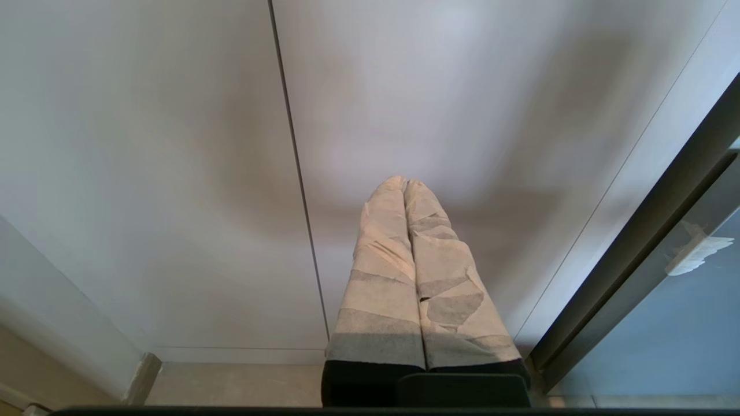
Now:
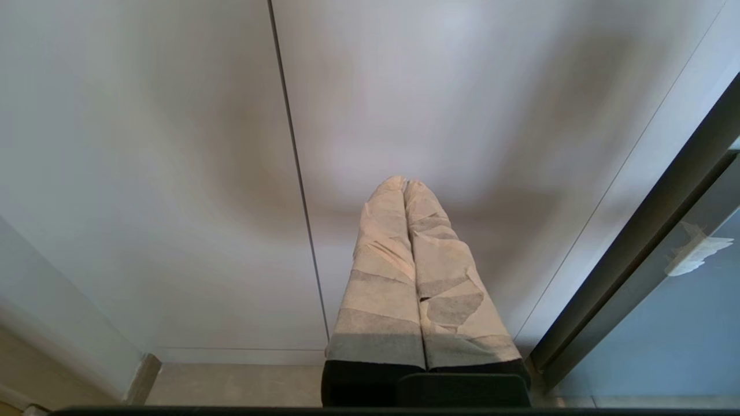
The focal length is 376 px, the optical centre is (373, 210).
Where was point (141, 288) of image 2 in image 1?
[142, 288]
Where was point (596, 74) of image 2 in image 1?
[596, 74]
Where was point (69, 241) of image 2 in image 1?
[70, 242]
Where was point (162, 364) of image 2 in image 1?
[162, 363]
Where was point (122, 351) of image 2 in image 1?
[122, 351]
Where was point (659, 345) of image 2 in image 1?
[659, 345]
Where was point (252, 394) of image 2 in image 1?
[252, 394]
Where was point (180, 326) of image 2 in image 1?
[180, 326]
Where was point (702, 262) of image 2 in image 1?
[702, 262]
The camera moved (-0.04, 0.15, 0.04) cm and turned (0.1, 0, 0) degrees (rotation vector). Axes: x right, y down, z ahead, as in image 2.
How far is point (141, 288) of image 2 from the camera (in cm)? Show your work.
Same point in image 1: (142, 288)
Lens distortion: small
Without the rotation = (142, 288) rotated by (-0.1, 0, 0) degrees = (142, 289)
Parallax in x = 142 - 141 = 1 px, too small to triangulate
Estimated depth ~ 74.8 cm
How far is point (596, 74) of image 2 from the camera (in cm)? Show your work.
Same point in image 1: (596, 74)
Lens distortion: small
Without the rotation = (596, 74) rotated by (-0.1, 0, 0) degrees = (596, 75)
Parallax in y = 75 - 74 = 1 px, too small to triangulate
Estimated depth ~ 43.2 cm
